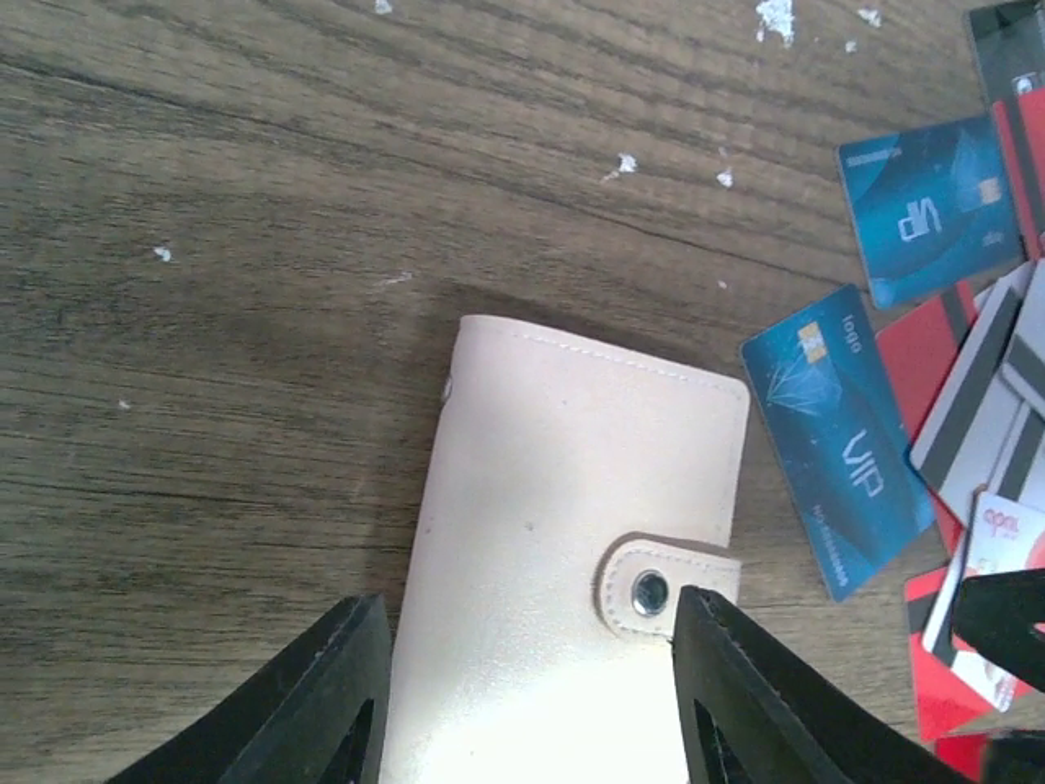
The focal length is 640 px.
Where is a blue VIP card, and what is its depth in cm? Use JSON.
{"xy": [813, 366], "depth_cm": 19.1}
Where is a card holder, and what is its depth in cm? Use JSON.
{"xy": [582, 482], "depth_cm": 13.6}
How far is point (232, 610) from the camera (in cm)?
12.4
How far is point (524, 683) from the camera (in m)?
0.13
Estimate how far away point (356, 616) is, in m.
0.08
